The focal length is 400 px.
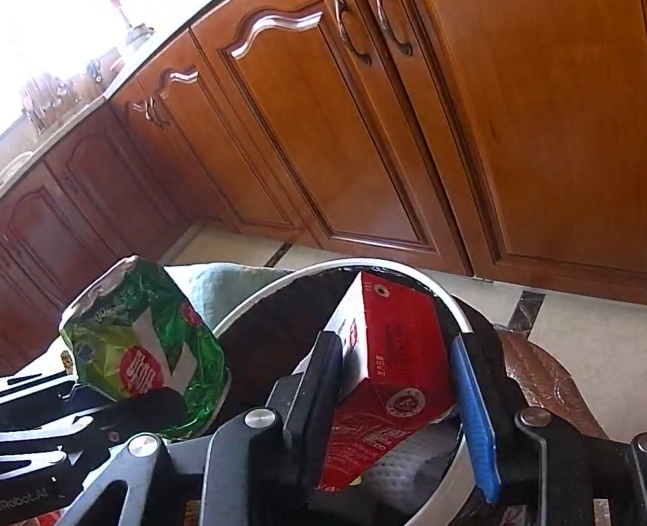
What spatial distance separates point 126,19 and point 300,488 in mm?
2608

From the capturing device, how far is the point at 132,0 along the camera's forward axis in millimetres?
1735

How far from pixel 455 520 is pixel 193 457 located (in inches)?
5.22

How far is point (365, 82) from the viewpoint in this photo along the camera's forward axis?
0.587 metres

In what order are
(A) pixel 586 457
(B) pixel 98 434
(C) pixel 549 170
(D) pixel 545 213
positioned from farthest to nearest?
(D) pixel 545 213 > (C) pixel 549 170 > (B) pixel 98 434 > (A) pixel 586 457

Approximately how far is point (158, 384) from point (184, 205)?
1623 mm

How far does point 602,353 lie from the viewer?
577 mm

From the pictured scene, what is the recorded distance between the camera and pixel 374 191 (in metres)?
0.799

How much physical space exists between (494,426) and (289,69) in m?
0.720

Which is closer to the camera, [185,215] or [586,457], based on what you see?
[586,457]

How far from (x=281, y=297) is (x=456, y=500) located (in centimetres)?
19.3

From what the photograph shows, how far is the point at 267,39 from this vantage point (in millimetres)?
642

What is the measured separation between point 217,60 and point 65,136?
1000mm

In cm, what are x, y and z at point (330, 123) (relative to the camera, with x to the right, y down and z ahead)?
(0.8, -26.0, 71.9)

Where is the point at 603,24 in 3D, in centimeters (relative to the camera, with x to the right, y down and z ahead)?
(30.1, -26.7, 30.5)

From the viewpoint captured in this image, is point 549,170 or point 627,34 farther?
point 549,170

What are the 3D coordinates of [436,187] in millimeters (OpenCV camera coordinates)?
(196, -131, 674)

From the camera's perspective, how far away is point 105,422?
123 mm

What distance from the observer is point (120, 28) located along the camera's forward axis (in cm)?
183.4

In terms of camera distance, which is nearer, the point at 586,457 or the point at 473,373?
the point at 586,457

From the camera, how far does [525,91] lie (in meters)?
0.440

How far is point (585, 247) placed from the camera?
56.5 centimetres

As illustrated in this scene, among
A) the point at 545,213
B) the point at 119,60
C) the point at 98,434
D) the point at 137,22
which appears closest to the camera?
the point at 98,434
